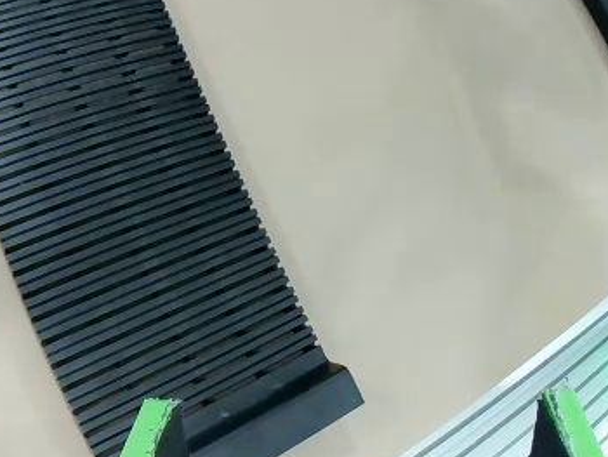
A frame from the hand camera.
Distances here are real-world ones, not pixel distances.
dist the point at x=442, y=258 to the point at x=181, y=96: 10 inches
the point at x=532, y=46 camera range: 27 inches
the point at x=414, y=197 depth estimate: 22 inches
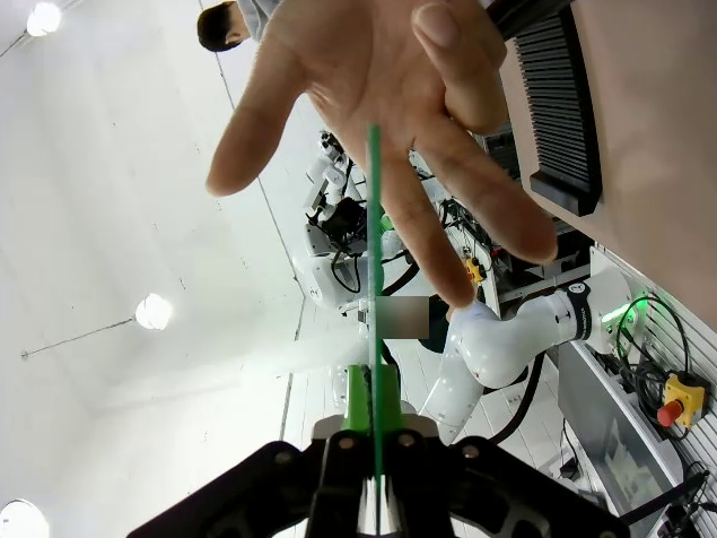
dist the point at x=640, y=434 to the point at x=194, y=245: 202 inches
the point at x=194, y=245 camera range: 196 inches
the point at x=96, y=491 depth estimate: 120 inches
